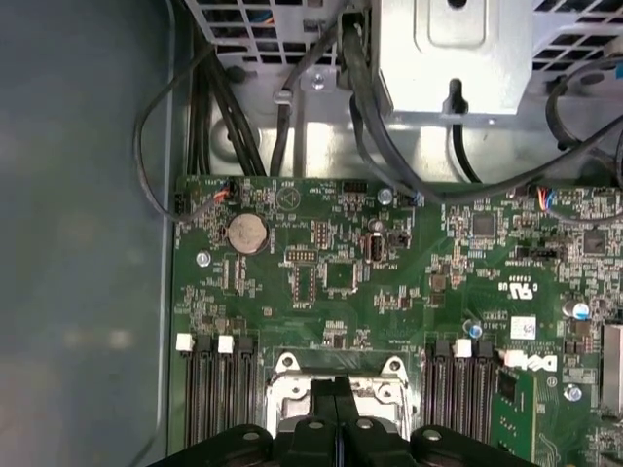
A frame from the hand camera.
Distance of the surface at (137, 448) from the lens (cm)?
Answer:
17.5 centimeters
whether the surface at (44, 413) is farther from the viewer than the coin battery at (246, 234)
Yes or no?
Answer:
No
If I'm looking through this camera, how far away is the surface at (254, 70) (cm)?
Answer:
21.6 centimeters
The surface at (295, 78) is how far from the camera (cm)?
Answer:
21.0 centimeters
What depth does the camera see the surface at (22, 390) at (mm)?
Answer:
105 millimeters
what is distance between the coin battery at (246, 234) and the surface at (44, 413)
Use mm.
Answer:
110 millimeters
